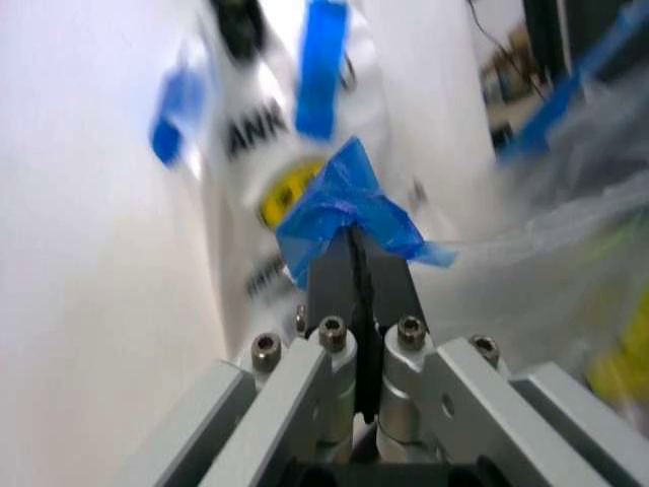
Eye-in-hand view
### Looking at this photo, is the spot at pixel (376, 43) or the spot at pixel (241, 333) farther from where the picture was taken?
spot at pixel (376, 43)

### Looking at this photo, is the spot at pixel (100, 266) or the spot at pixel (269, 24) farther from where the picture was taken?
spot at pixel (269, 24)

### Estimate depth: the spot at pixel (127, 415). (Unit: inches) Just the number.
14.1

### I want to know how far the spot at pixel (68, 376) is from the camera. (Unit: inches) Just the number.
13.0

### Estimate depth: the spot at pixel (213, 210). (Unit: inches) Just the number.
13.4

